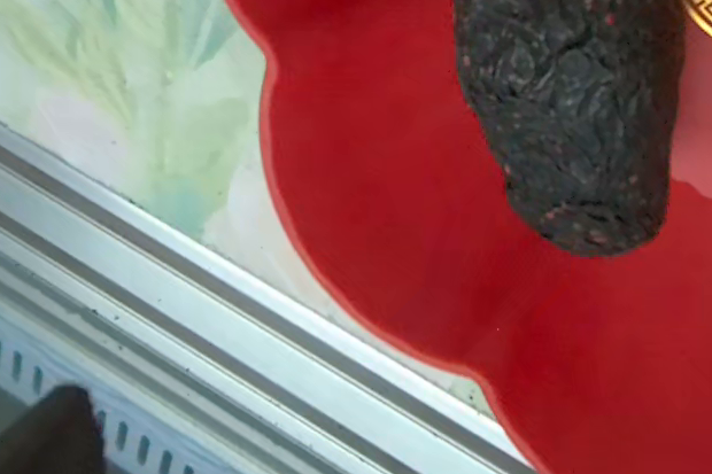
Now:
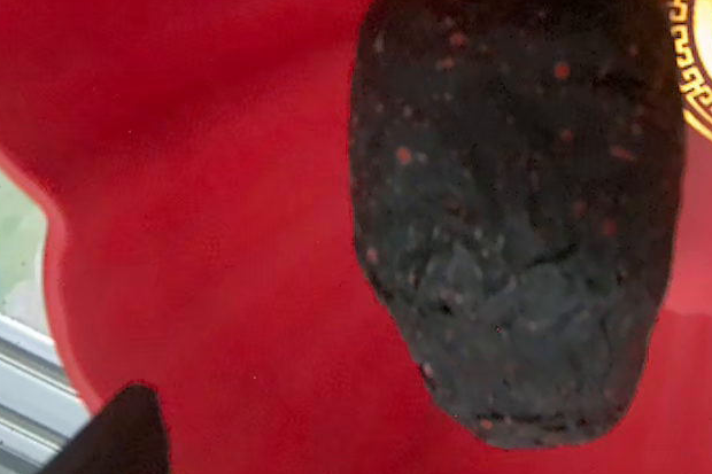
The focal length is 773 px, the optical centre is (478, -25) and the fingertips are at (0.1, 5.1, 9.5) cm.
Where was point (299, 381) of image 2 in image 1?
[423, 223]
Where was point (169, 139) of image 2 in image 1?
[346, 20]
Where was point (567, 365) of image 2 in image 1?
[596, 139]
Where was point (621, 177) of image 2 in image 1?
out of view
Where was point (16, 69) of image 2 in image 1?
out of view
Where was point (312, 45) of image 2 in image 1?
out of view
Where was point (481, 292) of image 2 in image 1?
[534, 76]
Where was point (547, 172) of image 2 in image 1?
out of view
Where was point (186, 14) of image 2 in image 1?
out of view
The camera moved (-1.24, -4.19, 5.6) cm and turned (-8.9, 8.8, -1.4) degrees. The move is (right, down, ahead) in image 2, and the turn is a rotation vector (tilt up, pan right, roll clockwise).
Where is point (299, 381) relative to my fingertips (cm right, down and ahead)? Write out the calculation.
Same point in image 1: (423, 223)
Lens distortion: small
Without the rotation = (423, 223) rotated by (8.9, -8.8, 1.4) degrees = (301, 97)
Shift in y = 97 − 381 = -284 px
Pixels from centre = 97 − (-25) = 122 px
Depth = (focal length × move down − pixels from centre × move ahead) ÷ shift = (773 × (-4.19) − 122 × 5.6) ÷ (-284) = (-3238.87 − 683.2) ÷ (-284) = -3922.07 ÷ (-284) = 13.8 cm
Right of the camera ≈ -3.2 cm
Down from the camera ≈ 6.8 cm
Offset = (right, down, depth) − fingertips = (-3.2, 6.8, 13.8) − (0.1, 5.1, 9.5) = (-3.3, 1.7, 4.3) cm
Between the fingers? no
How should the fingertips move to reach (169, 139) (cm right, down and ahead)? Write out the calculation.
Same point in image 1: (346, 20)
Lens distortion: small
Without the rotation = (346, 20) rotated by (8.9, -8.8, 1.4) degrees = (219, -106)
Shift in y = -106 − 139 = -245 px
Pixels from centre = -106 − (-25) = -81 px
Depth = (focal length × move down − pixels from centre × move ahead) ÷ shift = (773 × (-4.19) − (-81) × 5.6) ÷ (-245) = (-3238.87 − (-453.6)) ÷ (-245) = -2785.27 ÷ (-245) = 11.4 cm
Right of the camera = (x − centre x) × depth ÷ focal length = (169 − 478) × 11.4 ÷ 773 = -4.6 cm
Down from the camera = (y − centre y) × depth ÷ focal length = (139 − (-25)) × 11.4 ÷ 773 = 2.4 cm
Offset = (right, down, depth) − fingertips = (-4.6, 2.4, 11.4) − (0.1, 5.1, 9.5) = (-4.7, -2.7, 1.9) cm
Between the fingers? no
